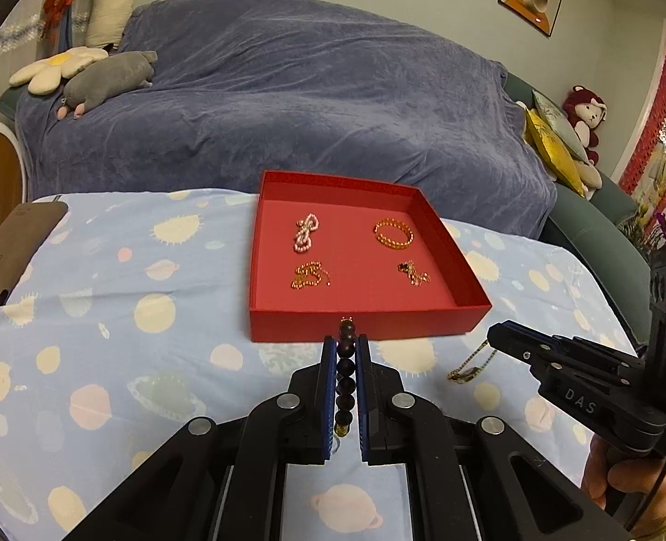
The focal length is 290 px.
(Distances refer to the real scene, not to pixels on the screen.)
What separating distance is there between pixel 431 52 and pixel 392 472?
1583 millimetres

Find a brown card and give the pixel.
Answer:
(17, 246)

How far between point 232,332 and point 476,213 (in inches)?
37.51

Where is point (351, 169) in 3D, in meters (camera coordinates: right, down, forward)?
(0.053, -0.298, 0.809)

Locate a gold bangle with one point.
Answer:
[394,233]

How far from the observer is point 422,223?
414 millimetres

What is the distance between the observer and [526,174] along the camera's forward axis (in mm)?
964

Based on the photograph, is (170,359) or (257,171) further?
(257,171)

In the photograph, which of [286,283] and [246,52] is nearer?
[286,283]

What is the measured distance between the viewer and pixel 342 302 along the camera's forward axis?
0.990 feet

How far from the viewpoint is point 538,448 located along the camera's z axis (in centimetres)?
20.1

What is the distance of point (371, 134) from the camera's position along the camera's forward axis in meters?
0.792

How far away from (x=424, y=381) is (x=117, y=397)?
27.7cm

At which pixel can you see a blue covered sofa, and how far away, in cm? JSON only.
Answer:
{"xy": [300, 102], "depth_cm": 84.1}

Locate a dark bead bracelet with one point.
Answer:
(347, 380)

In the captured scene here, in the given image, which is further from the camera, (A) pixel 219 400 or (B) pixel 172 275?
(B) pixel 172 275

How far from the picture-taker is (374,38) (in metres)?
0.967

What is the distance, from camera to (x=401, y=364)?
0.260 m

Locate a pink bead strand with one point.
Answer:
(306, 234)

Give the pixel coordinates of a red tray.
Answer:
(361, 322)

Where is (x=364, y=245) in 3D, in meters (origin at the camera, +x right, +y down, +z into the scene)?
(0.041, -0.033, 0.377)

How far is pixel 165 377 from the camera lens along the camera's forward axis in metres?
0.199

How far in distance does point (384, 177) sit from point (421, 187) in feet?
0.431
